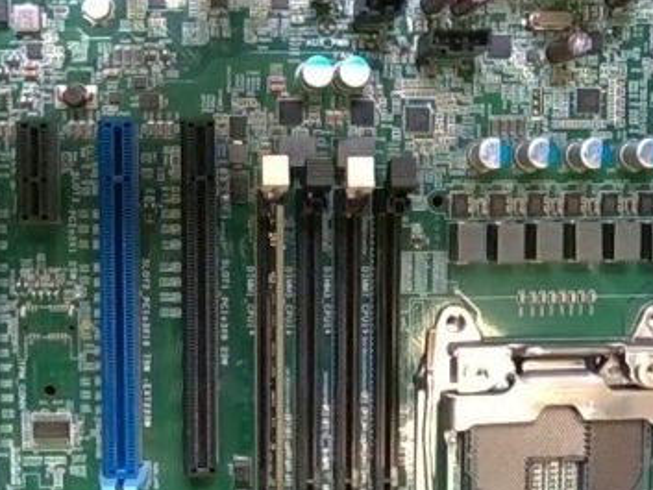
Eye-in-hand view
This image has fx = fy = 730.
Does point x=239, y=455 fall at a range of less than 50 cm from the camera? Yes
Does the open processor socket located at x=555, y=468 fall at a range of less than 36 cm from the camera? Yes
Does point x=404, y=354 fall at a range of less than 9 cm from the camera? No
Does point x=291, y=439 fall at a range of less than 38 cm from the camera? Yes
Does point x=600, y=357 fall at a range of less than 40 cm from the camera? Yes
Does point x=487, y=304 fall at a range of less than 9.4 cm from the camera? No
